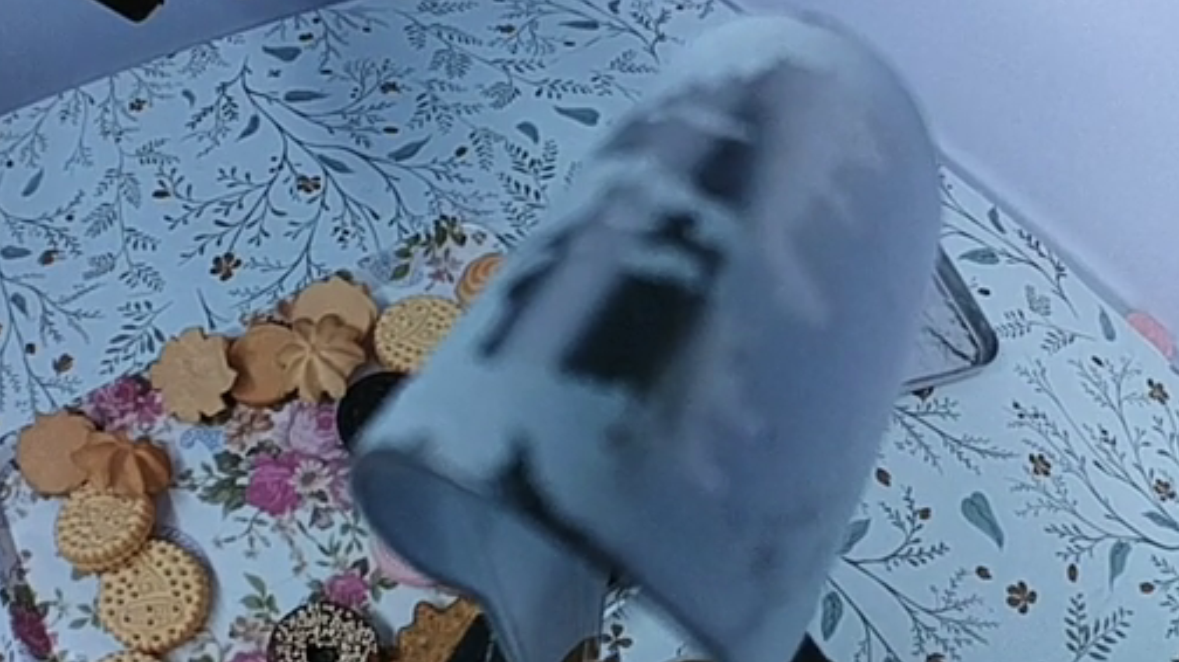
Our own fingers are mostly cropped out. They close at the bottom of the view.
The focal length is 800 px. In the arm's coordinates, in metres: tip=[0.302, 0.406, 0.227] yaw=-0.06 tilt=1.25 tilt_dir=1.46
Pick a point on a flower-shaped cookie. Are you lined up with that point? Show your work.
Flower-shaped cookie: pixel (326, 354)
Spot straight below the gripper: below the picture
Error right in the picture ≈ -0.107 m
Error up in the picture ≈ 0.174 m
Picture right, in the arm's axes = (cos(yaw), sin(yaw)) = (cos(-0.06), sin(-0.06)) = (0.998, -0.060)
Picture up, in the arm's axes = (-sin(yaw), cos(yaw)) = (0.060, 0.998)
Move = error right × picture right + error up × picture up = -0.107 × (0.998, -0.060) + 0.174 × (0.060, 0.998) = (-0.096, 0.180) m
Goal = tip + move = (0.302, 0.406) + (-0.096, 0.180) = (0.206, 0.586) m
Length of the move = √((-0.096)² + 0.180²) = 0.204 m
Lined up (within 0.02 m)? 0.204 ≥ 0.02, so no
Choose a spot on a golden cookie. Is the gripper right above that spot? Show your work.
Golden cookie: pixel (155, 595)
Spot straight below the gripper: below the picture
Error right in the picture ≈ -0.161 m
Error up in the picture ≈ 0.057 m
Picture right, in the arm's axes = (cos(yaw), sin(yaw)) = (cos(-0.06), sin(-0.06)) = (0.998, -0.060)
Picture up, in the arm's axes = (-sin(yaw), cos(yaw)) = (0.060, 0.998)
Move = error right × picture right + error up × picture up = -0.161 × (0.998, -0.060) + 0.057 × (0.060, 0.998) = (-0.157, 0.067) m
Goal = tip + move = (0.302, 0.406) + (-0.157, 0.067) = (0.145, 0.473) m
Length of the move = √((-0.157)² + 0.067²) = 0.171 m
Lined up (within 0.02 m)? 0.171 ≥ 0.02, so no
